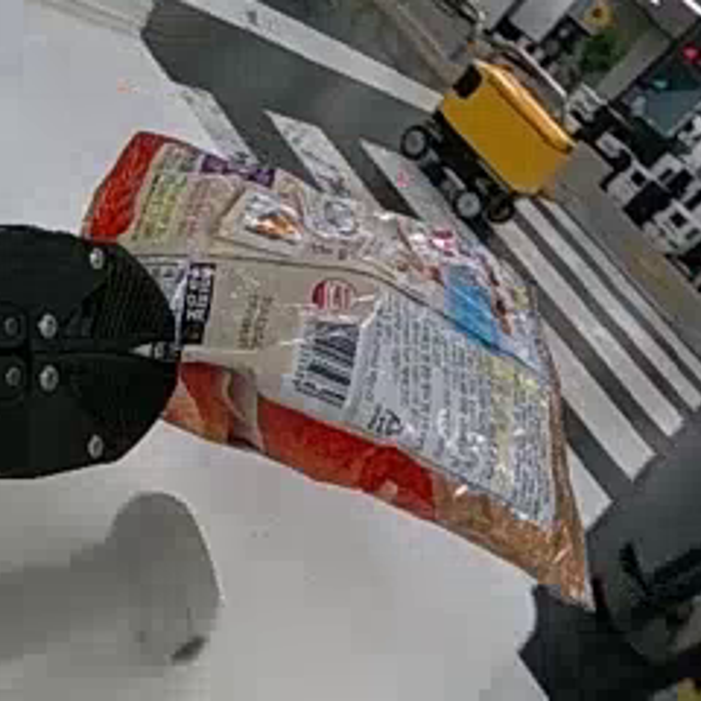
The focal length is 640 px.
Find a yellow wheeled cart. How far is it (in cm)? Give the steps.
Position in the image: (492, 138)
Endpoints: (449, 91), (544, 186)
Span in pixels = √((544 − 449)² + (186 − 91)²) = 134 px
Physical span ≈ 79.1 cm
Distance = focal length × physical span / span in pixels = 640 × 79.1 / 134 = 377.8 cm
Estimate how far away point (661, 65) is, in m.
5.72
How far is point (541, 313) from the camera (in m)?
3.54
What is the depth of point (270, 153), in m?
2.65
